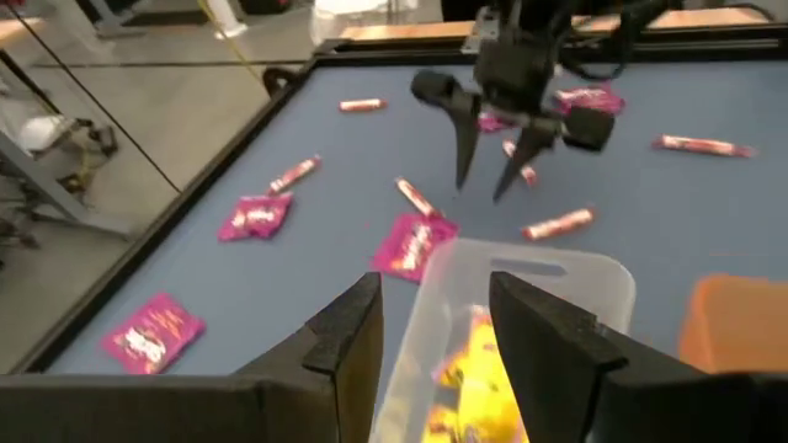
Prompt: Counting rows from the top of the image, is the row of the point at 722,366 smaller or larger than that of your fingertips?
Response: larger

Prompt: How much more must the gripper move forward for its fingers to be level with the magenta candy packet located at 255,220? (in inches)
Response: 14.2 in

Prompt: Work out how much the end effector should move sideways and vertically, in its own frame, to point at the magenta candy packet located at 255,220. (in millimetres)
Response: left 184 mm and down 105 mm

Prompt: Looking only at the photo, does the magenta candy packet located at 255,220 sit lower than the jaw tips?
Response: no

